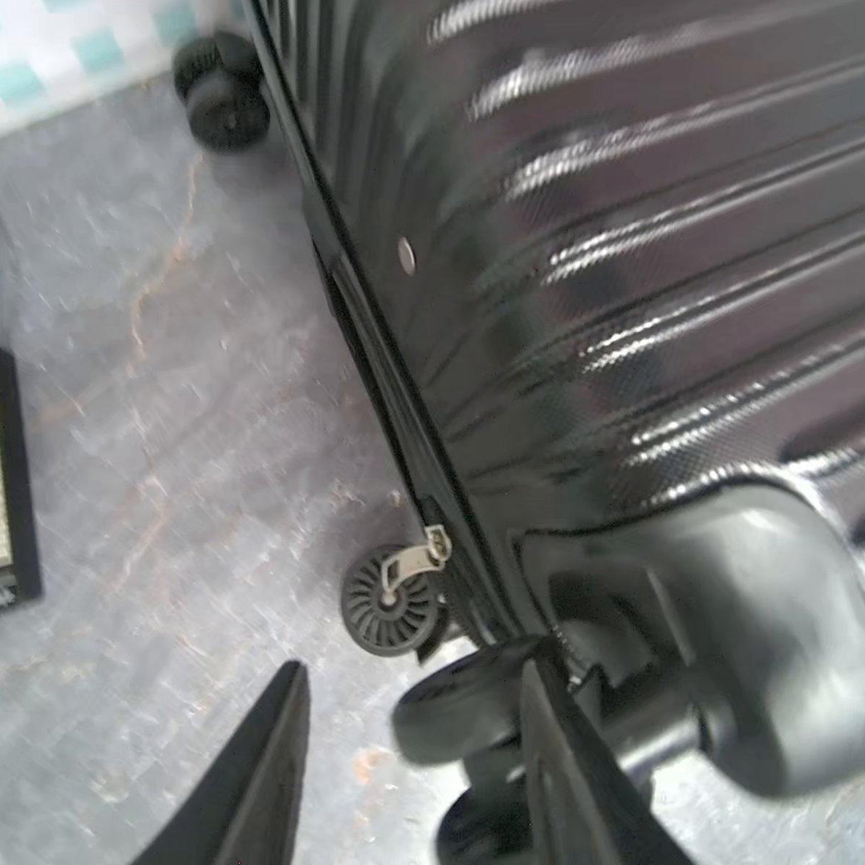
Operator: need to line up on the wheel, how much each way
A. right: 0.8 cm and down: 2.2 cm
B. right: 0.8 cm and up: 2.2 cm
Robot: A.
